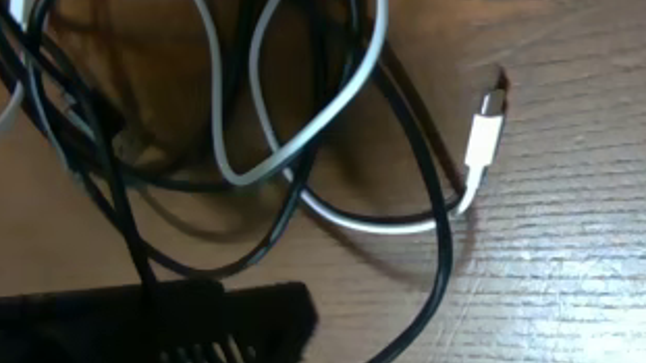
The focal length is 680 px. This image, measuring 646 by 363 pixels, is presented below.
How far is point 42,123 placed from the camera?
0.291 metres

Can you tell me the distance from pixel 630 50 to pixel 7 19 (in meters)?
0.225

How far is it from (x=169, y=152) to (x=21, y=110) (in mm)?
79

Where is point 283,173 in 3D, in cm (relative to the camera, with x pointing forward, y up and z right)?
(25.3, 0.3, -1.3)

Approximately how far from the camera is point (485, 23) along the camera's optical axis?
19.6 centimetres

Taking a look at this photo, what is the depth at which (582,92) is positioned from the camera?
18.6 cm

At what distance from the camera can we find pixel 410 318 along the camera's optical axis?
241mm

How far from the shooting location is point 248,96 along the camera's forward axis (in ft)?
0.824

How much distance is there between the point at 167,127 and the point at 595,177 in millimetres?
164

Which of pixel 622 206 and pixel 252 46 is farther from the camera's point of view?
pixel 252 46

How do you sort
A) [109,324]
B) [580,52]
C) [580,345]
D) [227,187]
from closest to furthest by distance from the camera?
[109,324] → [580,52] → [580,345] → [227,187]

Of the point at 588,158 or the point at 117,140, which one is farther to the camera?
the point at 117,140

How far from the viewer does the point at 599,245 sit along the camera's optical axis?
19.5cm

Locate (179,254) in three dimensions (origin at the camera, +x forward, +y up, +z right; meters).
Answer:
(0.294, -0.031, -0.058)

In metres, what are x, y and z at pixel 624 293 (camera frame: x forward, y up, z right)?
(0.194, -0.034, 0.093)

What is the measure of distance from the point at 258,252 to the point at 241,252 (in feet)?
0.083

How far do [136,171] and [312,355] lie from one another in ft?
0.331

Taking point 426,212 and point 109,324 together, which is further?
point 426,212

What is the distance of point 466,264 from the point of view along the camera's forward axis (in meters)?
0.222

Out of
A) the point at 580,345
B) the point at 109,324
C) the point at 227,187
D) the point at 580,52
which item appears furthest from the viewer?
the point at 227,187

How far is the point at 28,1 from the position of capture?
0.287 metres

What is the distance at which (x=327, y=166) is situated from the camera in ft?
0.793

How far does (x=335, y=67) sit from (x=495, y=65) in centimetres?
5.4
